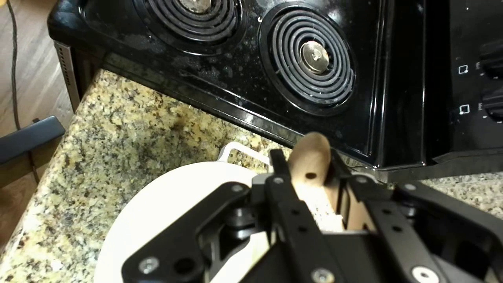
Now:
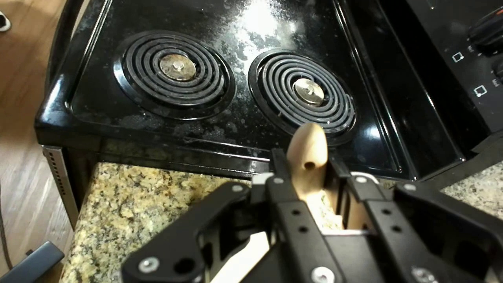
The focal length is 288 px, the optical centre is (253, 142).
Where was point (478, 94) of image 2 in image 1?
[461, 112]
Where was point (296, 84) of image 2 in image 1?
[305, 45]
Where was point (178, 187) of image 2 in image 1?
[167, 111]
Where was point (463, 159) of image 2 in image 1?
[423, 164]
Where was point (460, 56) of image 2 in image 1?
[465, 70]
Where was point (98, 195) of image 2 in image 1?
[95, 98]
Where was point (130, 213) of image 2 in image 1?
[119, 121]
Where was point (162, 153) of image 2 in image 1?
[159, 76]
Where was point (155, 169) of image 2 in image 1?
[149, 89]
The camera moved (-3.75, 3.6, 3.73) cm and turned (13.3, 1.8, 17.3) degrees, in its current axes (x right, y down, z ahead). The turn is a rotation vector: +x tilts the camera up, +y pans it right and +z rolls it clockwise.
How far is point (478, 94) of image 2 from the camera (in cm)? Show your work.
Same point in image 1: (461, 112)
Lens distortion: small
Without the rotation = (461, 112) rotated by (-13.3, -1.8, -17.3) degrees = (436, 121)
Parallax in x = 436 - 478 = -42 px
Pixels from centre = 436 - 253 = 183 px
Depth = (focal length * move right - pixels from centre * move ahead) / parallax = (288 * (-3.75) - 183 * 3.73) / (-42) = (-1080 - 682.59) / (-42) = -1762.59 / (-42) = 42.0 cm
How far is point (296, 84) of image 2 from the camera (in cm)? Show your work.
Same point in image 1: (305, 45)
Lens distortion: small
Without the rotation = (305, 45) rotated by (-13.3, -1.8, -17.3) degrees = (274, 106)
Parallax in x = 274 - 296 = -22 px
Pixels from centre = 274 - 253 = 21 px
Depth = (focal length * move right - pixels from centre * move ahead) / parallax = (288 * (-3.75) - 21 * 3.73) / (-22) = (-1080 - 78.33) / (-22) = -1158.33 / (-22) = 52.7 cm
